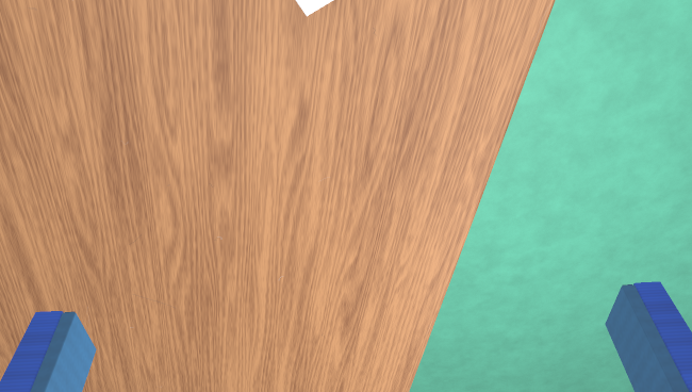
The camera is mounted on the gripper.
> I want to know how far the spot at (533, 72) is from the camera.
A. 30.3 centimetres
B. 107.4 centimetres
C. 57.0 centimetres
B.
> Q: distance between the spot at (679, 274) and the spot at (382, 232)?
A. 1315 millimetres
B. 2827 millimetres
A.
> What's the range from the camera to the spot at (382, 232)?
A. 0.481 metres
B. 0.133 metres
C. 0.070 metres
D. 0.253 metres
A.
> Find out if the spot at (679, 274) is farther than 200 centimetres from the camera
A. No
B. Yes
A.
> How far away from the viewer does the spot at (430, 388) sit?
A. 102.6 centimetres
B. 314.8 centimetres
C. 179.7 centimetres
C.
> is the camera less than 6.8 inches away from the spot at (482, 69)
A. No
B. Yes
A.
